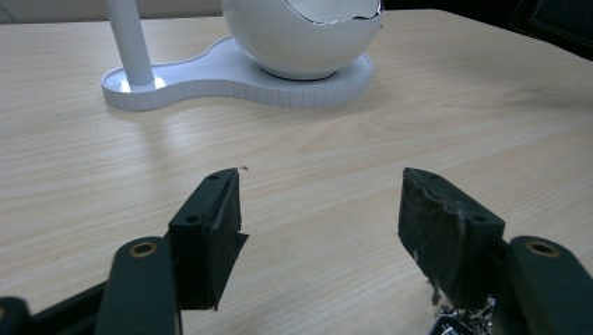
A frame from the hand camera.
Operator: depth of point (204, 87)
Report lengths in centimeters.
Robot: Depth: 25.8 cm.
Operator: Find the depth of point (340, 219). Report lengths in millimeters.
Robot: It's roughly 167 mm from the lens.
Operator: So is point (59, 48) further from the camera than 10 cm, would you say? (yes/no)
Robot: yes
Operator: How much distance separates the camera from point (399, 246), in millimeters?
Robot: About 156 mm from the camera.
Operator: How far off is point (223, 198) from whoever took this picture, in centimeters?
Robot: That's 8.5 cm.
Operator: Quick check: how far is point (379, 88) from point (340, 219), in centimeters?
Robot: About 18.8 cm.
